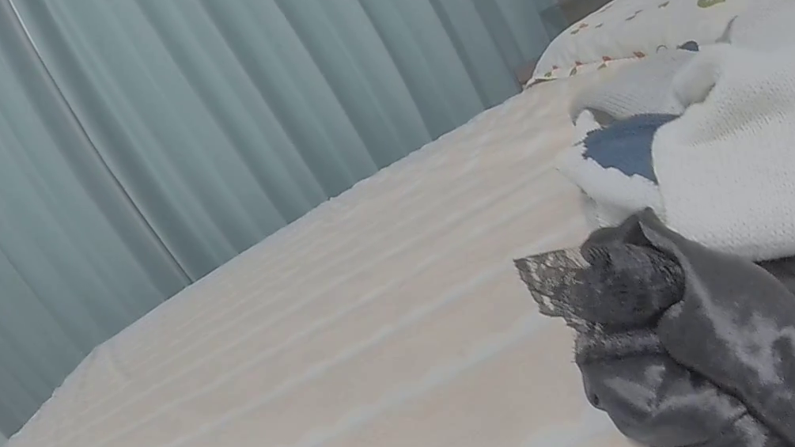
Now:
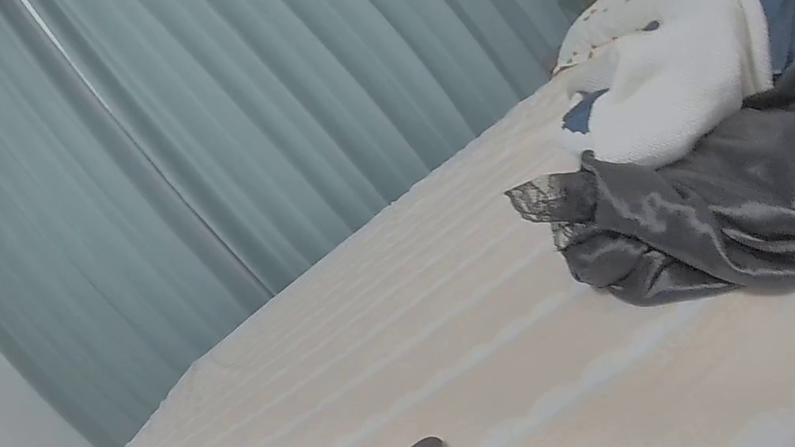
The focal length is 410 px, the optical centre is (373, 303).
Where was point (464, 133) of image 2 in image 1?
[421, 134]
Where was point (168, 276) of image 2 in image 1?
[80, 247]
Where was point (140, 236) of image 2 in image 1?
[55, 200]
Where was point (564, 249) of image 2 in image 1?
[584, 361]
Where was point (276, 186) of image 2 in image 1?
[209, 162]
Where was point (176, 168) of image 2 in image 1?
[103, 128]
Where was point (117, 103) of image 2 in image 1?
[50, 47]
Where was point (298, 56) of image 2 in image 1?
[254, 23]
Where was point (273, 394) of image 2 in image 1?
[153, 439]
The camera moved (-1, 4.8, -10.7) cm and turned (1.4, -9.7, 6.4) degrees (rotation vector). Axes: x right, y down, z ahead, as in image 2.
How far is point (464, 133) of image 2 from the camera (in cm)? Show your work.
Match in image 1: (421, 134)
Lens distortion: too large to triangulate
Estimated depth ≈ 134.0 cm
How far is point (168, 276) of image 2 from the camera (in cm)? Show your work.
Match in image 1: (80, 247)
Lens distortion: too large to triangulate
Estimated depth ≈ 159.4 cm
